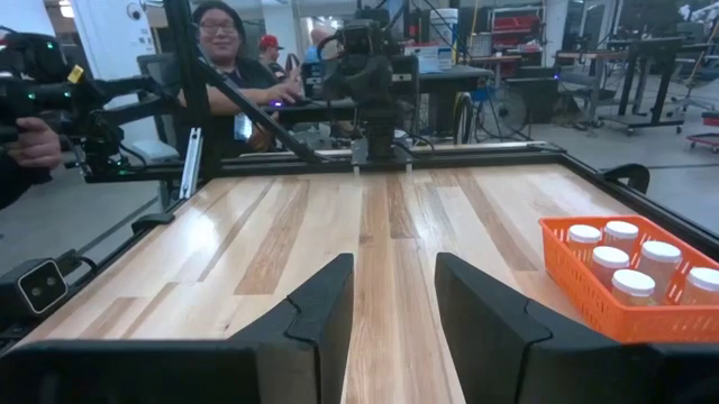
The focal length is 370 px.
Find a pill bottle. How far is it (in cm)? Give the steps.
Pixel: (633, 285)
Endpoints: (633, 271), (633, 305)
Size in the image = 305 - 271 = 34 px
Physical size ≈ 2.8 cm
Depth = focal length · physical size / size in the image = 370 · 2.8 / 34 = 30.5 cm
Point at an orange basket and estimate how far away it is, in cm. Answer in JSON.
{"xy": [670, 323], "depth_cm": 26.8}
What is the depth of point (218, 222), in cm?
57.0
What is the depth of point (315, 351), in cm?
5.7
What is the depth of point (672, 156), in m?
2.952
